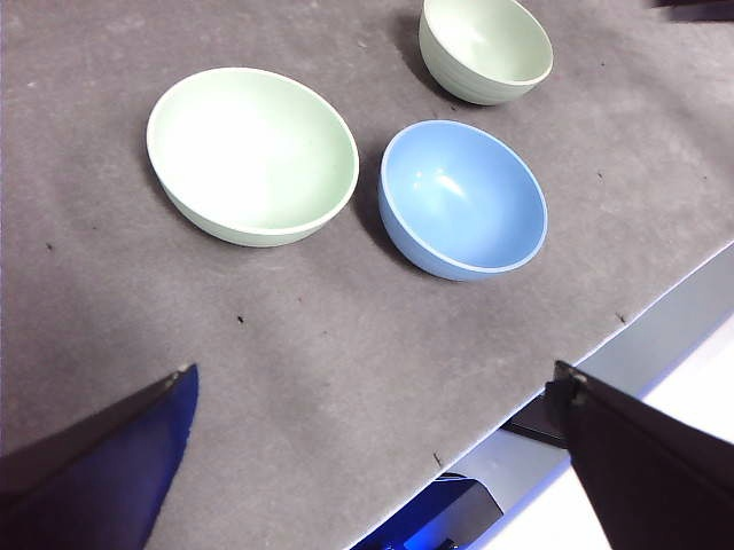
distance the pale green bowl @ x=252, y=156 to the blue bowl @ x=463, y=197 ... 18.1 centimeters
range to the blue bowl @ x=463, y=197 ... 45.3 centimeters
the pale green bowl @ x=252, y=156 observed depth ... 40.1 centimeters
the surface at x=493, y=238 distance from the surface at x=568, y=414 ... 33.6 centimeters
